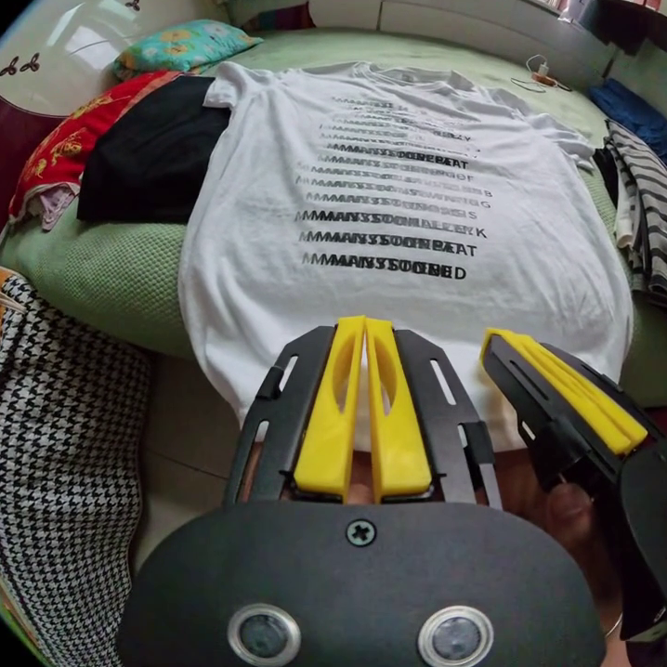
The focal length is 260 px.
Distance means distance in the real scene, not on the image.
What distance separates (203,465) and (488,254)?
29.55 inches

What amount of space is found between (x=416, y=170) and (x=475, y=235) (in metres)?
0.12

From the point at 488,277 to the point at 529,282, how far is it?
0.157ft

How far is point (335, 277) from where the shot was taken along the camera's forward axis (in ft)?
0.75

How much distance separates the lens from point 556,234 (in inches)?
8.43

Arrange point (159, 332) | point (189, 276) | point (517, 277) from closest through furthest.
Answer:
point (517, 277)
point (189, 276)
point (159, 332)

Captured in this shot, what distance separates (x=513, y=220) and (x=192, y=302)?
1.157 ft

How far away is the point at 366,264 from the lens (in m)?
0.23

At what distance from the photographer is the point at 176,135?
27.6 cm

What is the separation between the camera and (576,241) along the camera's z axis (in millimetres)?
207

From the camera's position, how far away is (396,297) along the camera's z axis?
21.8 cm

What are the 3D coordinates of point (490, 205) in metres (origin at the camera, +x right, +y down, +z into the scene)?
(0.174, -0.148, 0.238)

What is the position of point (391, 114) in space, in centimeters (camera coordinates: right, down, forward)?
(7.9, -34.3, 31.3)

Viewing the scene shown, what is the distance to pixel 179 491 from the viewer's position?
1.877 feet

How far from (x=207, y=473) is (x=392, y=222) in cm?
70.5

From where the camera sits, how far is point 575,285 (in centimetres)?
19.3

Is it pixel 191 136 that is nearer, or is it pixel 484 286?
pixel 484 286

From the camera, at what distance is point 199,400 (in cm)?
64.0

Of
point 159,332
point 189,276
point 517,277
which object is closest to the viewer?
point 517,277

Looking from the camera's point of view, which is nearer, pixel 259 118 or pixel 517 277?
pixel 517 277

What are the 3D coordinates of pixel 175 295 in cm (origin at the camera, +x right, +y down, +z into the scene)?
(-17.7, -4.1, 26.0)

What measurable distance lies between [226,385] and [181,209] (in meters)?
0.23

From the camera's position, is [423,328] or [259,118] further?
[259,118]
